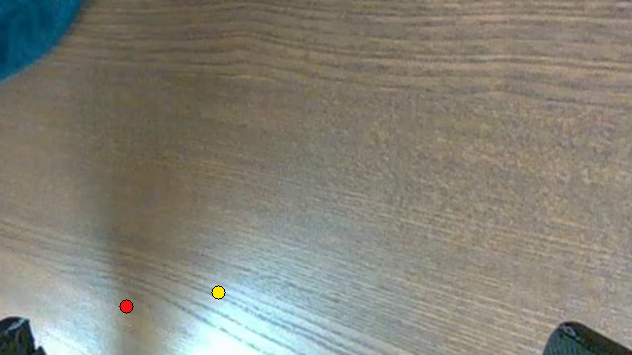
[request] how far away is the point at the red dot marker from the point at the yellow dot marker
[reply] 97 millimetres
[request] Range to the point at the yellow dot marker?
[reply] 353 millimetres
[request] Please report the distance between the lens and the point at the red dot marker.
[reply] 404 millimetres
